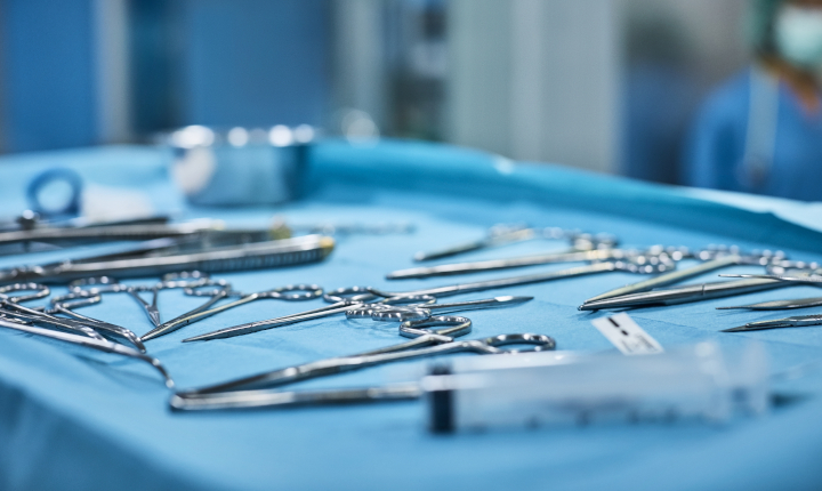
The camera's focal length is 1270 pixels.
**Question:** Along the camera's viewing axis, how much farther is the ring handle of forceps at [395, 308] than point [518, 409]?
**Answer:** 132 mm

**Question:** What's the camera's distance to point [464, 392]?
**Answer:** 417 mm

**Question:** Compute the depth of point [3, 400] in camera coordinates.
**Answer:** 475 mm

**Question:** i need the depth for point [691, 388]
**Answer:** 418 mm

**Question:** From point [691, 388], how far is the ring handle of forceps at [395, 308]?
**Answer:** 166 mm

